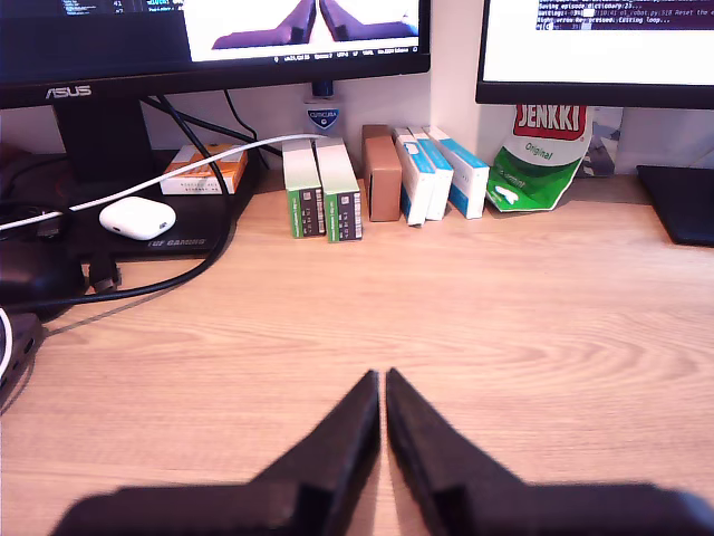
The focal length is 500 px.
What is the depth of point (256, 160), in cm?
58.7
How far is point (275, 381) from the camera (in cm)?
31.3
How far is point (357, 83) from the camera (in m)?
0.562
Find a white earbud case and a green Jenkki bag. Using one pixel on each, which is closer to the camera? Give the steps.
White earbud case: pixel (137, 217), depth ≈ 44.0 cm
Green Jenkki bag: pixel (540, 163), depth ≈ 54.0 cm
Comparison: 44.0 < 54.0
Closer to the camera: white earbud case
